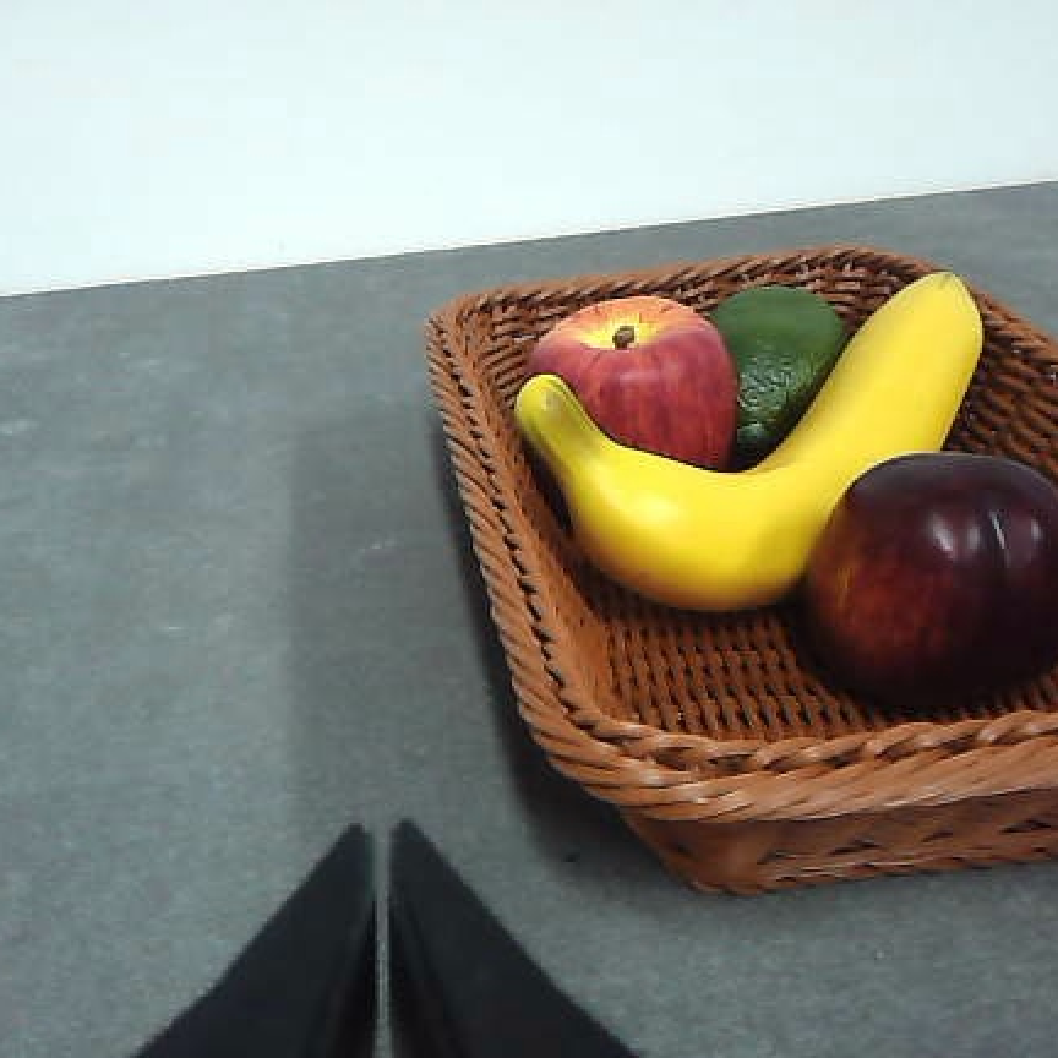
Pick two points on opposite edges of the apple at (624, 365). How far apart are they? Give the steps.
Physical size: about 6.4 cm
Edges: (539, 341), (735, 397)
Apparent size = sqrt((735 - 539)^2 + (397 - 341)^2) = 204 px
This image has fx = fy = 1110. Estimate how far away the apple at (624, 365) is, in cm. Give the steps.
Distance = focal length * physical size / apparent size = 1110 * 6.4 / 204 = 34.8 cm
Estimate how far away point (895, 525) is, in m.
0.269
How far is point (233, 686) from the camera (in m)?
0.341
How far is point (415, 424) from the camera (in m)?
0.489
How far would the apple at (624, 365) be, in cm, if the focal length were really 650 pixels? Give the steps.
Distance = focal length * physical size / apparent size = 650 * 6.4 / 204 = 20.4 cm
